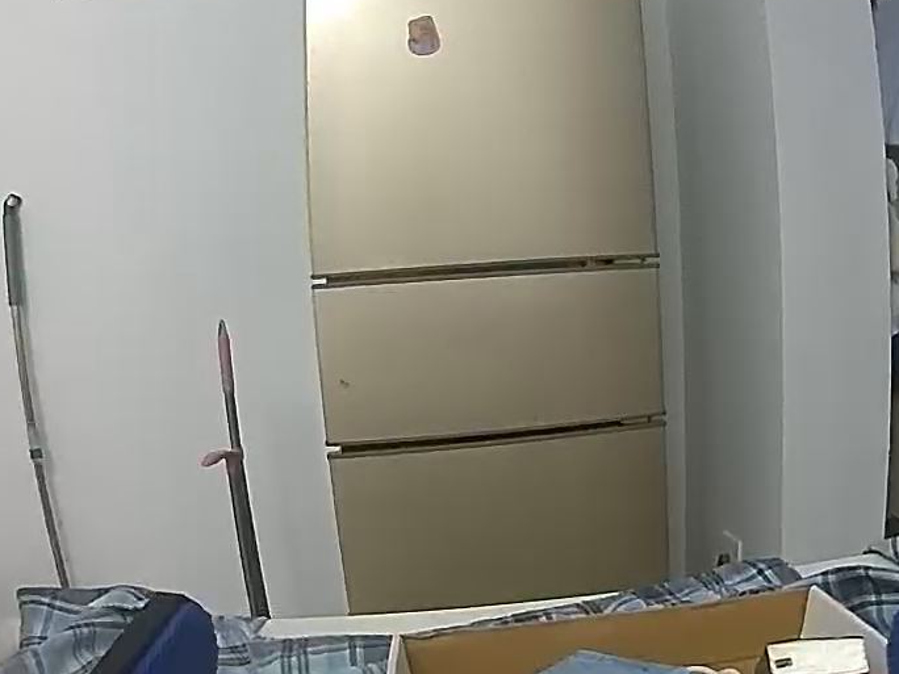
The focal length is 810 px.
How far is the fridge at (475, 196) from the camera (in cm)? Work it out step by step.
True span ≈ 51.1 cm
Opposite edges: (309, 203), (650, 189)
Span in the image = sqrt((650 - 309)^2 + (203 - 189)^2) = 341 px
Depth = focal length * true span / span in the image = 810 * 51.1 / 341 = 121.4 cm
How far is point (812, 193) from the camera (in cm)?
136.4
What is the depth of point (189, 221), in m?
1.530
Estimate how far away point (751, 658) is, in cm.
43.6
